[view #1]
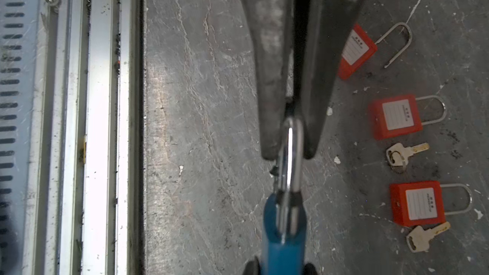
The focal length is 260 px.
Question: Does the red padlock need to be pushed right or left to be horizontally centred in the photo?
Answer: Left.

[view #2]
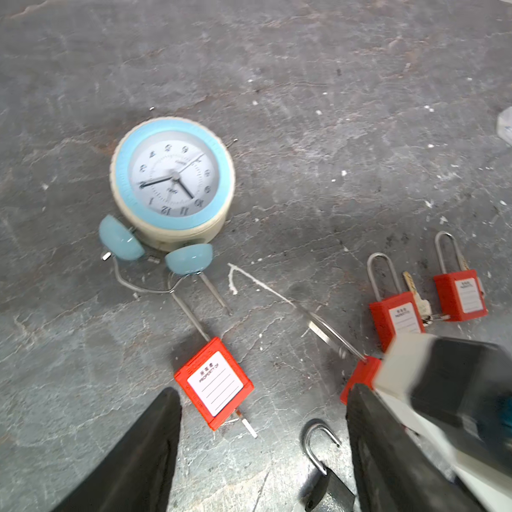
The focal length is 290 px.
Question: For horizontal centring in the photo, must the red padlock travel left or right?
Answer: Left.

